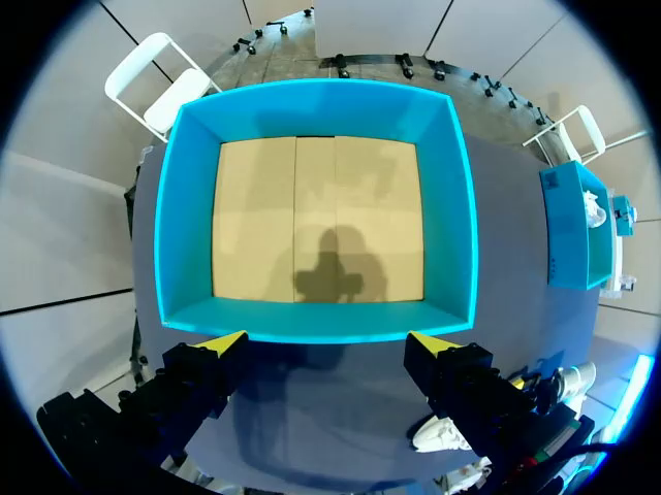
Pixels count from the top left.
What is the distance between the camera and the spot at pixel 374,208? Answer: 0.338 m
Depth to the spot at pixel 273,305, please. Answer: 0.315 m
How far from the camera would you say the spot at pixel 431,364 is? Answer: 0.067 m
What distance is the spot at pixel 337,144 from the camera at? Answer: 0.336 m
